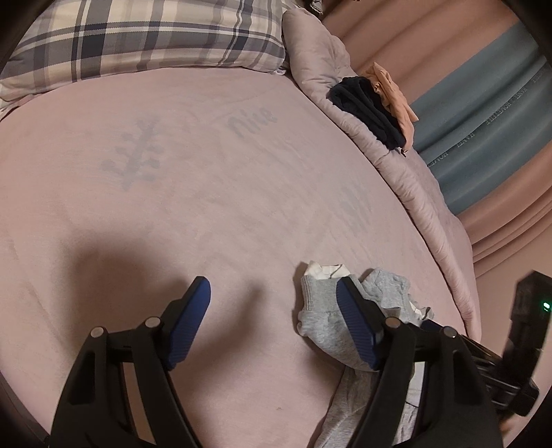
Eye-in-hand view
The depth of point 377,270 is 11.4 inches.
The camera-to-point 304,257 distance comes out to 9.0 inches.
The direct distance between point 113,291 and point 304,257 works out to 7.3 inches.
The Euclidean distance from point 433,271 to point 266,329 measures 24.5 inches.
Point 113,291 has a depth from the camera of 4.2 inches.
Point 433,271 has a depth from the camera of 20.6 inches.
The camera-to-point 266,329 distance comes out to 6.4 inches.
